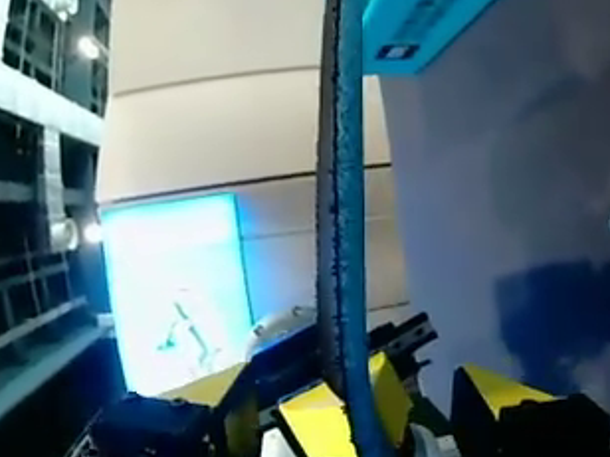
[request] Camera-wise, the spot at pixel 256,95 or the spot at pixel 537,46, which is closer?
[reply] the spot at pixel 537,46
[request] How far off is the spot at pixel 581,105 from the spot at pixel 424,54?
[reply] about 31.1 cm
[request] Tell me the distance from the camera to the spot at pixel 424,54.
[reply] about 56.0 cm
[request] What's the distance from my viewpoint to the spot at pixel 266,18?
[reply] about 210.8 cm
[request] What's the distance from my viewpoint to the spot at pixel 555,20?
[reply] about 30.0 cm
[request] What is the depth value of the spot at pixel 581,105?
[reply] about 29.6 cm
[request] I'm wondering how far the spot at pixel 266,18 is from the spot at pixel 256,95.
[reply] about 48.1 cm
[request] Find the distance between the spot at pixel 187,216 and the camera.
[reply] about 177.8 cm
